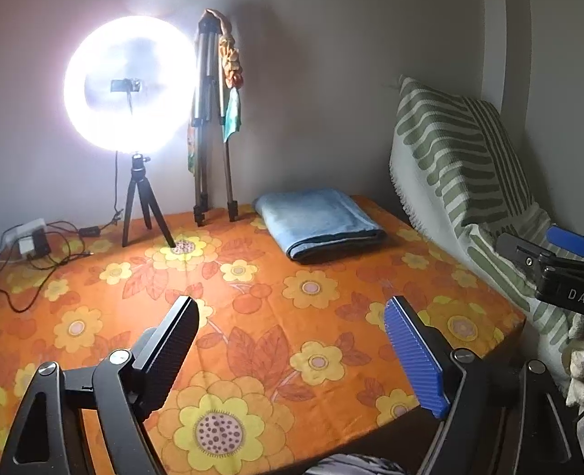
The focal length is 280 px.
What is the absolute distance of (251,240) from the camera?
617 mm

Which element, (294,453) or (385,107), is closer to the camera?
(294,453)

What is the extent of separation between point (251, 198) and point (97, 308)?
0.51m

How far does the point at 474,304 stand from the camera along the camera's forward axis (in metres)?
0.45

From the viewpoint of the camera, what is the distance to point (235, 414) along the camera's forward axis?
274mm

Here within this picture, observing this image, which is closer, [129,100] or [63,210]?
[129,100]

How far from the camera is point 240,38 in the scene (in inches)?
21.69

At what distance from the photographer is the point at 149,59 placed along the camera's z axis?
0.47 metres

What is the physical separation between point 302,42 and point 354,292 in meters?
0.62

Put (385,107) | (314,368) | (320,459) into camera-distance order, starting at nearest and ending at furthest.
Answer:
1. (320,459)
2. (314,368)
3. (385,107)

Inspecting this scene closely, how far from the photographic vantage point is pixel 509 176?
2.585ft

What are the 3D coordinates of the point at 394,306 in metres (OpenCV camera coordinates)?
(0.043, 0.029, 0.111)

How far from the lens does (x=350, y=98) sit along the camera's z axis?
2.401 feet

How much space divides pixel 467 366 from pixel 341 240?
0.51 meters

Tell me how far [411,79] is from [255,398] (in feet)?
2.92

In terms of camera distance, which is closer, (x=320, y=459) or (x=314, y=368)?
(x=320, y=459)

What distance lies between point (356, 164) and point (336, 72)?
0.30m

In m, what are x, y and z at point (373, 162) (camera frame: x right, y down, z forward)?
(0.269, -0.245, 0.873)

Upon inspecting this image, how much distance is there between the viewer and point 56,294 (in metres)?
0.39

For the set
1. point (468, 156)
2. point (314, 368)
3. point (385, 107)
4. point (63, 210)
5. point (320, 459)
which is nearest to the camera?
point (320, 459)

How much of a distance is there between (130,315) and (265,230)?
36.5 cm

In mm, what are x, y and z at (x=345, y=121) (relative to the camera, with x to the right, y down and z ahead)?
(156, -339, 764)

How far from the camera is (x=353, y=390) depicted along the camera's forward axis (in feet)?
1.02
